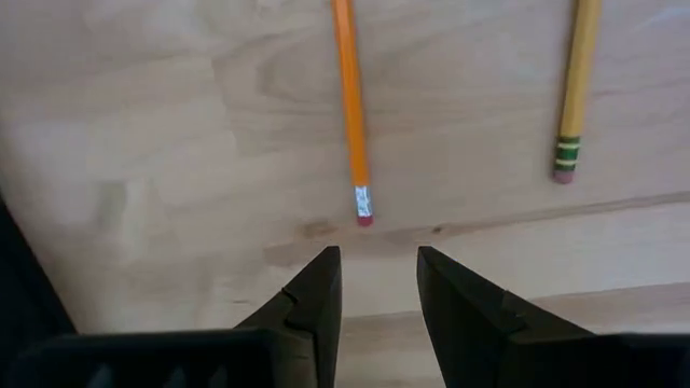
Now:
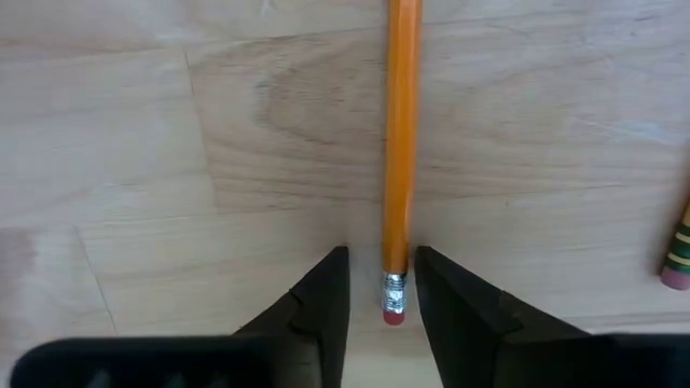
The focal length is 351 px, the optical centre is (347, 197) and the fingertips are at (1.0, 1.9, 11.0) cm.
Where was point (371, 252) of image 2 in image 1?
[346, 176]
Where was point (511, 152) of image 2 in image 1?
[430, 95]
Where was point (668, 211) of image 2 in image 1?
[549, 128]
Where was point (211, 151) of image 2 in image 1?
[232, 115]
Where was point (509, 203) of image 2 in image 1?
[435, 132]
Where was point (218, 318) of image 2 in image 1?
[248, 232]
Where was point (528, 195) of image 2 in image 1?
[448, 125]
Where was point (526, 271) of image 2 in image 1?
[455, 182]
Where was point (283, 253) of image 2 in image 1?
[287, 179]
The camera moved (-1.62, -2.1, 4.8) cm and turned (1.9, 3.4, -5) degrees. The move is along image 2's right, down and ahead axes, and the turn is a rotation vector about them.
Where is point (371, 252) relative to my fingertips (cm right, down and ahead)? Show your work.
In image 1: (346, 176)
Lens distortion: small
Corrected for the turn = (346, 176) rotated by (-1.9, -3.4, 5) degrees = (327, 187)
Shift in y = 187 − 252 = -65 px
Pixels from centre = 187 − 197 = -10 px
Depth = (focal length × move down − pixels from centre × move ahead) / shift = (351 × (-2.1) − (-10) × 4.8) / (-65) = (-737.1 − (-48)) / (-65) = -689.1 / (-65) = 10.6 cm
Right of the camera = (x − centre x) × depth / focal length = (371 − 347) × 10.6 / 351 = 0.7 cm
Down from the camera = (y − centre y) × depth / focal length = (252 − 197) × 10.6 / 351 = 1.7 cm
From the fingertips = (right, down, depth) − fingertips = (0.7, 1.7, 10.6) − (1.0, 1.9, 11.0) = (-0.3, -0.2, -0.4) cm
Is that point where the fingertips would close? yes
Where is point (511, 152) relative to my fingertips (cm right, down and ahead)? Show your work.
In image 1: (430, 95)
Lens distortion: small
Corrected for the turn = (430, 95) rotated by (-1.9, -3.4, 5) degrees = (416, 115)
Shift in x = 416 − 511 = -95 px
Pixels from centre = 416 − 347 = 69 px
Depth = (focal length × move right − pixels from centre × move ahead) / shift = (351 × (-1.62) − 69 × 4.8) / (-95) = (-568.62 − 331.2) / (-95) = -899.82 / (-95) = 9.5 cm
Right of the camera = (x − centre x) × depth / focal length = (511 − 347) × 9.5 / 351 = 4.4 cm
Down from the camera = (y − centre y) × depth / focal length = (152 − 197) × 9.5 / 351 = -1.2 cm
From the fingertips = (right, down, depth) − fingertips = (4.4, -1.2, 9.5) − (1.0, 1.9, 11.0) = (3.4, -3.1, -1.5) cm
Is that point where the fingertips would close? no
